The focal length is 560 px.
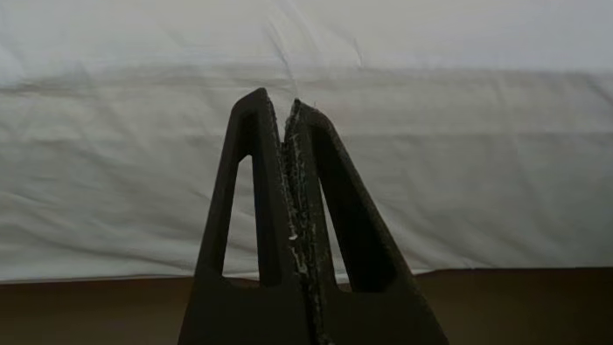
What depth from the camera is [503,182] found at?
0.519 meters

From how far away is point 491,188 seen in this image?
521mm

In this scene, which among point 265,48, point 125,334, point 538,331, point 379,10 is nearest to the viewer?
point 265,48

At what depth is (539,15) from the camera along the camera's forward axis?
0.505 m

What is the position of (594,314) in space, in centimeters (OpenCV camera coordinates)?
(37.8, 18.8, 81.3)

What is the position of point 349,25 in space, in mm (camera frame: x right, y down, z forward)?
(34, -125, 482)

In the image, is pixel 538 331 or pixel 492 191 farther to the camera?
pixel 538 331

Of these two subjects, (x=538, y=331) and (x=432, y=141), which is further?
(x=538, y=331)

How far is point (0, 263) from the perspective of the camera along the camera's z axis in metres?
0.533

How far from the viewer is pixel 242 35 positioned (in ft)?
1.515

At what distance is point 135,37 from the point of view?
1.483 ft

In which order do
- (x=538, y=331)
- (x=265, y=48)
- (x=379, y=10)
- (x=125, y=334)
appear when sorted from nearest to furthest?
(x=265, y=48) → (x=379, y=10) → (x=125, y=334) → (x=538, y=331)

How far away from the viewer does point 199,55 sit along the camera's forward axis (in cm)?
44.8

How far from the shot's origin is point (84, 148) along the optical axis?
460 mm

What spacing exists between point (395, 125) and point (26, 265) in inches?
14.88

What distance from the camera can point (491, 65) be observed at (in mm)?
468

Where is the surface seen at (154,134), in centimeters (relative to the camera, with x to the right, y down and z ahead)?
(-12.8, -3.1, 45.9)

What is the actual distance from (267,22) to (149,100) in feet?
0.391

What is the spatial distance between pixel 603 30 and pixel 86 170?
17.83 inches

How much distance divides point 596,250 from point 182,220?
40.6 centimetres

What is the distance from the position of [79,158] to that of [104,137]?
1.23 inches

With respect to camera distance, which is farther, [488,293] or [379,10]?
[488,293]

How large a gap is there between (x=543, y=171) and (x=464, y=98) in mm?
106
